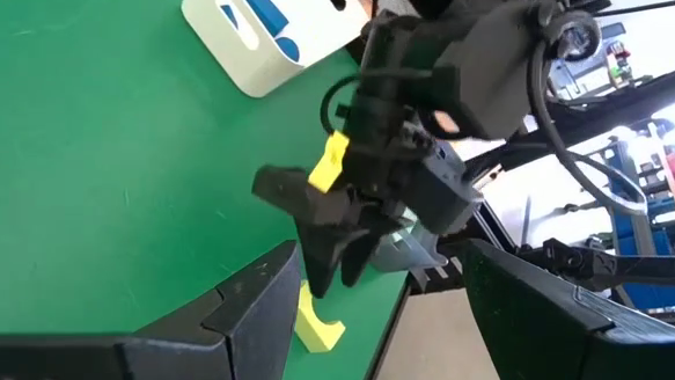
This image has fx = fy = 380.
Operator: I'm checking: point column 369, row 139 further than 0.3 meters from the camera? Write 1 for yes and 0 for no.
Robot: 0
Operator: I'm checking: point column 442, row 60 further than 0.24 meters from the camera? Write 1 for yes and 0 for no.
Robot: 0
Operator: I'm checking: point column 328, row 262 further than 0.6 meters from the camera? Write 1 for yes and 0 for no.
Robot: 0
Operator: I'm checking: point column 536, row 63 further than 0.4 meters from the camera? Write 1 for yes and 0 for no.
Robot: 0
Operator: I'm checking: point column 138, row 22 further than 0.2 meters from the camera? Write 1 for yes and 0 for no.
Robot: 1
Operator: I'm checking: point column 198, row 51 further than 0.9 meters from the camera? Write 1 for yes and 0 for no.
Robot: 0
